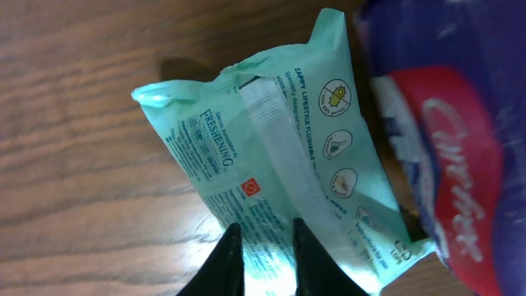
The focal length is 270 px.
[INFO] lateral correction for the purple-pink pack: right
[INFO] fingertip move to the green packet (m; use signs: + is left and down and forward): [0.000, -0.036, 0.018]
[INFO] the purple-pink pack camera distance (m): 0.065
